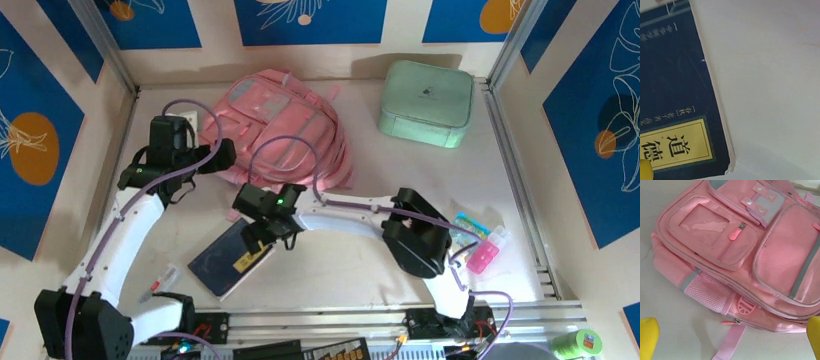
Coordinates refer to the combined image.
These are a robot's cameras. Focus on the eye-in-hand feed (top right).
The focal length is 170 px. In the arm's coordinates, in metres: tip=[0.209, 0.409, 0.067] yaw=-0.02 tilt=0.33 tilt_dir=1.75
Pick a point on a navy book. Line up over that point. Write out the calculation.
Navy book: at (652, 89)
Going straight down, the gripper lands at: (741, 139)
Gap right in the image: about -0.068 m
Gap up in the image: about 0.042 m
Image right, in the arm's axes = (cos(yaw), sin(yaw)) = (cos(-0.02), sin(-0.02)) = (1.000, -0.020)
Image up, in the arm's axes = (-sin(yaw), cos(yaw)) = (0.020, 1.000)
Move = gap right * image right + gap up * image up = -0.068 * (1.000, -0.020) + 0.042 * (0.020, 1.000) = (-0.067, 0.043) m
Target = tip + move = (0.209, 0.409) + (-0.067, 0.043) = (0.142, 0.452) m
Distance to move = sqrt((-0.067)^2 + 0.043^2) = 0.080 m
Lined up already (within 0.02 m)? 0.080 >= 0.02, so no
